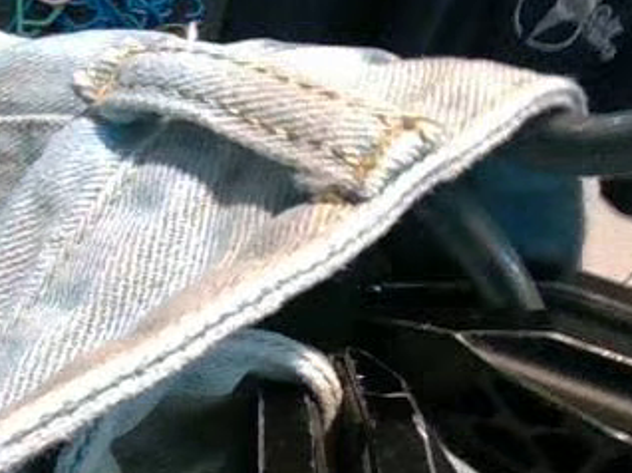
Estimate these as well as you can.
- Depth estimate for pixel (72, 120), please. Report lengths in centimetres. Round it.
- 11cm
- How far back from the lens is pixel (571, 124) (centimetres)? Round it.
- 10cm
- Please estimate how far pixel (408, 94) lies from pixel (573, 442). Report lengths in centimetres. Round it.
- 5cm
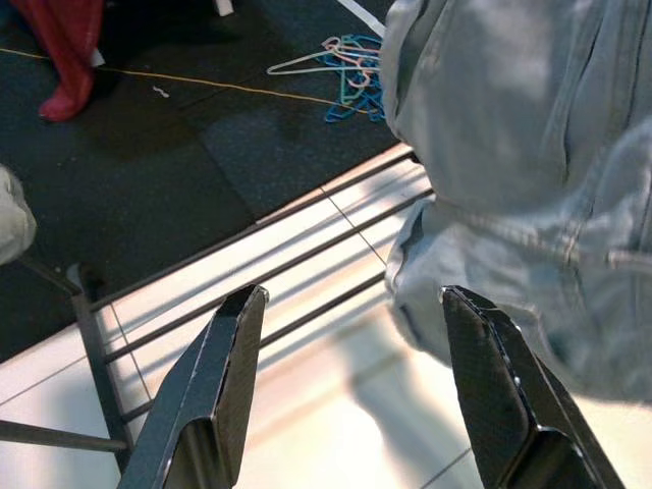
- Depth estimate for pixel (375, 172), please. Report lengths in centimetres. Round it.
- 102cm
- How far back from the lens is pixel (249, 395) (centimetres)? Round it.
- 9cm
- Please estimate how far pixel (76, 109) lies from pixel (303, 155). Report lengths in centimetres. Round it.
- 69cm
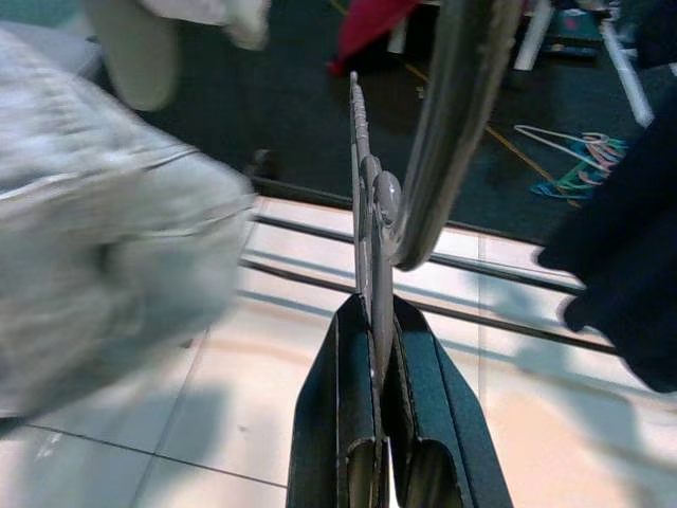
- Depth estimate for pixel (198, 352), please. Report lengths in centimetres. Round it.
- 86cm
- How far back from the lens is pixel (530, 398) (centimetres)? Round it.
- 81cm
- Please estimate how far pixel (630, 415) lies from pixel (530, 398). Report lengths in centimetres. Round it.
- 19cm
